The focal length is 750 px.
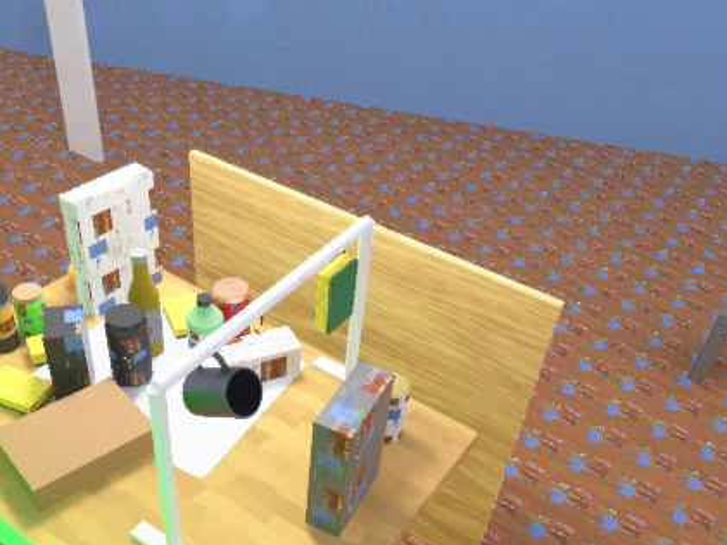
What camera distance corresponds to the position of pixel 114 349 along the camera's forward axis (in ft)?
4.32

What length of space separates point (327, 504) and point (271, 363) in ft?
1.19

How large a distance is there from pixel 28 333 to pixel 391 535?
0.82 metres

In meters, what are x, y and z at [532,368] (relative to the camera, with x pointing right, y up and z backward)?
(0.351, -0.205, -1.581)

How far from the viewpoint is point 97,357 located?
143.5 centimetres

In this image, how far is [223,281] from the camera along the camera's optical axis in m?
1.46

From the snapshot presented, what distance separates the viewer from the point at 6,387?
1307 mm

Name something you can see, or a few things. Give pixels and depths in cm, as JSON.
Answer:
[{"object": "box", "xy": [347, 447], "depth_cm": 103.0}, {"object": "bottle", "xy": [147, 299], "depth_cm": 137.2}]

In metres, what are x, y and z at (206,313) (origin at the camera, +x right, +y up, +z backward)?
(-0.295, -0.078, -1.376)

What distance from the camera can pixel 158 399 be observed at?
883 mm

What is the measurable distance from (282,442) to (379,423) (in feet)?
0.80

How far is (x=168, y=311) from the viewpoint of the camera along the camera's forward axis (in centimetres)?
153.6

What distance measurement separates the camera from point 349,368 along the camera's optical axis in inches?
56.15

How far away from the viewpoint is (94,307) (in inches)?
59.59
